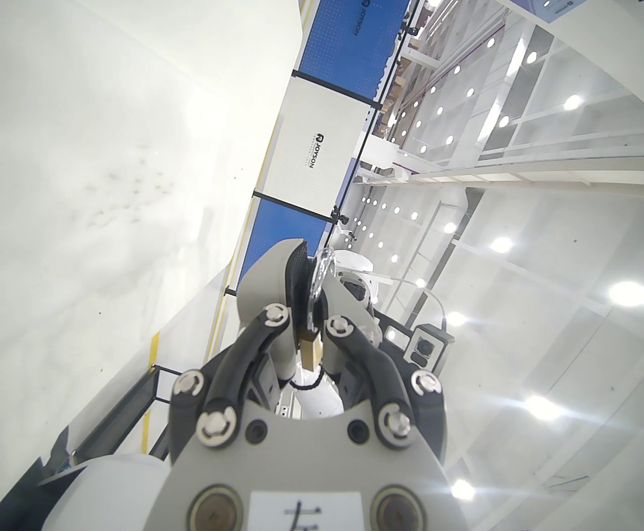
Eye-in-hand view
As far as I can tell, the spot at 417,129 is 37 feet from the camera.
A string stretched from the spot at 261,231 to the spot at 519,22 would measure 39 feet.
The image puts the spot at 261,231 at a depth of 11 feet.
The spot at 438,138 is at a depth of 33 feet.
